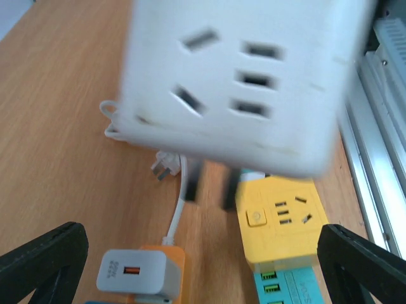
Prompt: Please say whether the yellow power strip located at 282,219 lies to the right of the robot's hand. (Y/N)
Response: Y

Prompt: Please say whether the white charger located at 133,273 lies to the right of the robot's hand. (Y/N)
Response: N

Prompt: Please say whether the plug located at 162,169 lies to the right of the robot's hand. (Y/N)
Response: N

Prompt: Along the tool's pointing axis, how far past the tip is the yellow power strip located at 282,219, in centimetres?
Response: 6.3cm

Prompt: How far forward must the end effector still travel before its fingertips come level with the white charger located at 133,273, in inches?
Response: 1.9in

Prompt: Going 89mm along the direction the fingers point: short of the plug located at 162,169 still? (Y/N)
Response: Y

